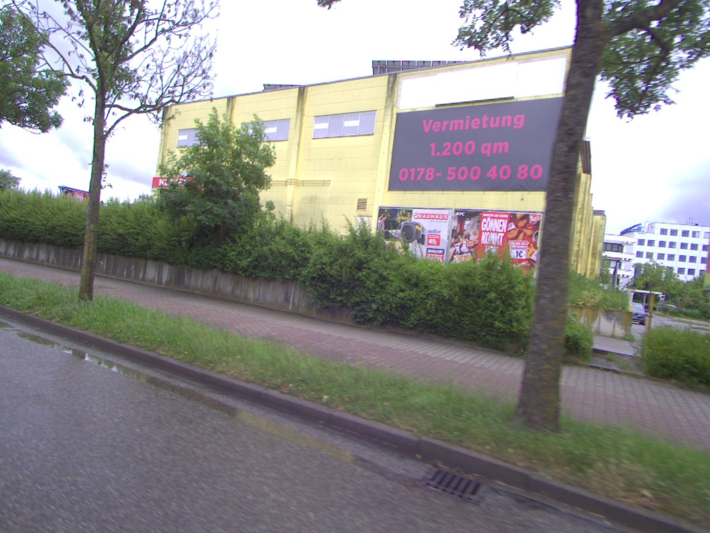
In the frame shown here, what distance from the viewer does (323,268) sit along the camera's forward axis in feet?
41.1

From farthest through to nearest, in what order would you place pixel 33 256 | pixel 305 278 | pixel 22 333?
1. pixel 33 256
2. pixel 305 278
3. pixel 22 333

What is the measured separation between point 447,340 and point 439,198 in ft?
40.5

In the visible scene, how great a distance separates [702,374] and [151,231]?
1666 cm

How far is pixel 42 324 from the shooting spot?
7657 mm

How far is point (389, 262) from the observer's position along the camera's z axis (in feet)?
38.9

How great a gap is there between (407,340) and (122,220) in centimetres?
1332

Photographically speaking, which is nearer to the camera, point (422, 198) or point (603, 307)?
point (603, 307)

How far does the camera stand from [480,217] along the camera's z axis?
62.6 feet

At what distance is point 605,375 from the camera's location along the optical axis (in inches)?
348

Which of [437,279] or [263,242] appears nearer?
[437,279]

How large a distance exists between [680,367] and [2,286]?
14067 mm

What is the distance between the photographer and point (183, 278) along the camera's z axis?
51.5 ft

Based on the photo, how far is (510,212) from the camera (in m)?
18.5

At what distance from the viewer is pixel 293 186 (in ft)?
85.4

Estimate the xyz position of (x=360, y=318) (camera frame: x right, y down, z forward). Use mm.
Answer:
(151, 1365, 11933)

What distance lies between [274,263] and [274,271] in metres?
0.44

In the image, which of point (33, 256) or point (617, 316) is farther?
point (33, 256)

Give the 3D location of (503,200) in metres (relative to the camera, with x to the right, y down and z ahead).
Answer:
(6.84, -2.91, 20.55)

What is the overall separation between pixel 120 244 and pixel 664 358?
58.3 ft

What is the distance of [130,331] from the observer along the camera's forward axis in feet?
22.9

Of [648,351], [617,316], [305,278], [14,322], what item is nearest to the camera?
[14,322]

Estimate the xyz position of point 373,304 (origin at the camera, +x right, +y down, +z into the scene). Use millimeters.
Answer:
(477, 955, 11484)
